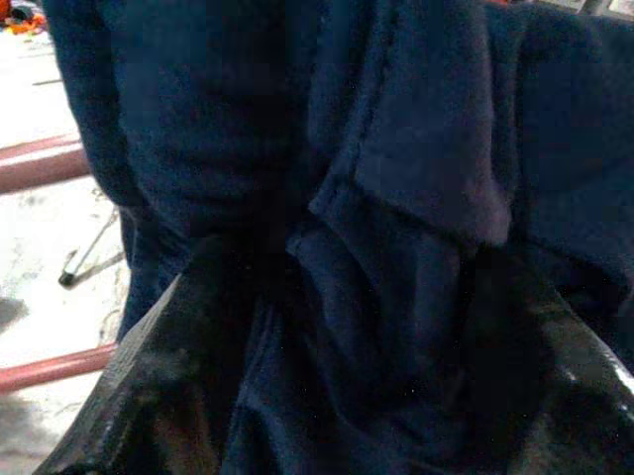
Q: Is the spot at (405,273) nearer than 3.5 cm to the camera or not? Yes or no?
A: No
